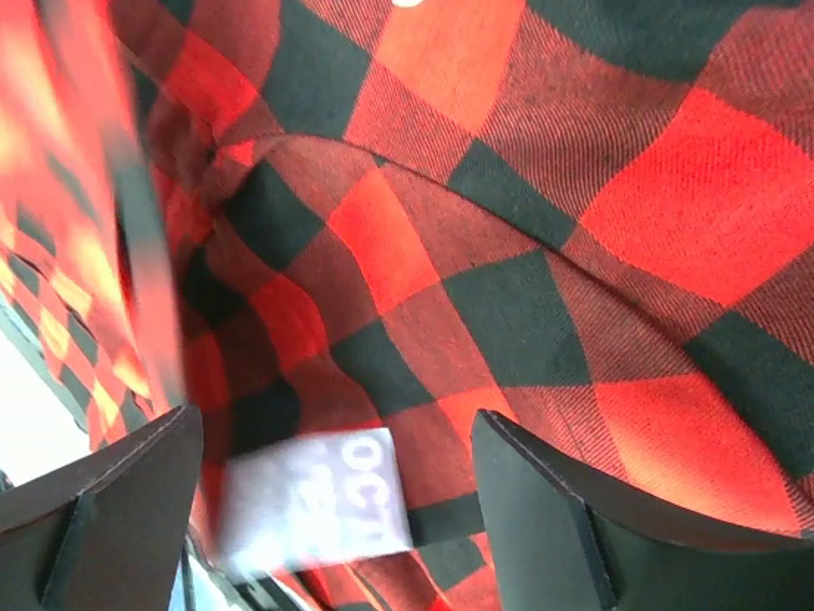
Q1. what's the forward distance to the red cloth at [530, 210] from the fingertips along the tool axis
A1. around 4.2 cm

Q2. Operator question: is the red cloth to the gripper's left in this view?
A2. no

